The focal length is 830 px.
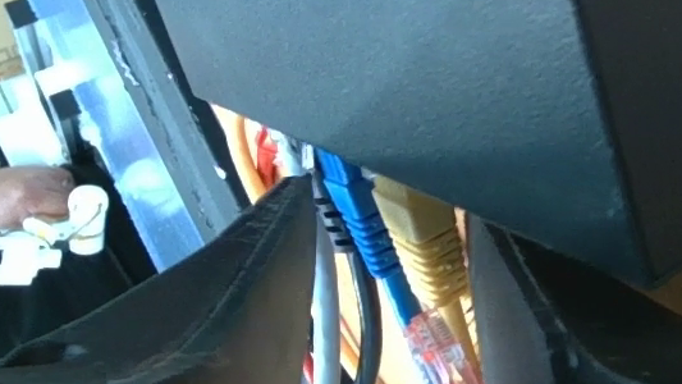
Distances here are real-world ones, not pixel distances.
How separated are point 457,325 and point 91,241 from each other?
85.8 centimetres

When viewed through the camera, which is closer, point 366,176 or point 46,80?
point 366,176

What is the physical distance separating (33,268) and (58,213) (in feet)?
0.22

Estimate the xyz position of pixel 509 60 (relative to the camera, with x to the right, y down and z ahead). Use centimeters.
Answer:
(1.6, -1.2, 7.5)

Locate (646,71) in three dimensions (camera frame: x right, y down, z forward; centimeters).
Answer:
(2.6, -1.0, 6.8)

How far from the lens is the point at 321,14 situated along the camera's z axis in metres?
0.11

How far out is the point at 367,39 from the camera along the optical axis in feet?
0.33

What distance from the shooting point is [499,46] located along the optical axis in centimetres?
7.6

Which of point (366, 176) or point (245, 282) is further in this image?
point (366, 176)

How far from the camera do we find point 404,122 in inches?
4.06

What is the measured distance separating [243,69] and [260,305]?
0.07 metres

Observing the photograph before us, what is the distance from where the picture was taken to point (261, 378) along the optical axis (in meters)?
0.10

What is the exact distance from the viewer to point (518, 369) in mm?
105

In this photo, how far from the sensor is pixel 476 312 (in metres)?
0.14

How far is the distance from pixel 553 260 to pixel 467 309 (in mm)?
51

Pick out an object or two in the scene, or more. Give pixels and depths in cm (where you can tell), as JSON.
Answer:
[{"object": "blue plug", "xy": [361, 209]}, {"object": "yellow plug", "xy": [426, 242], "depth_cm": 14.2}]

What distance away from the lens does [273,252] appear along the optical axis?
10.7 centimetres

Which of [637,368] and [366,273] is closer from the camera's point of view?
[637,368]
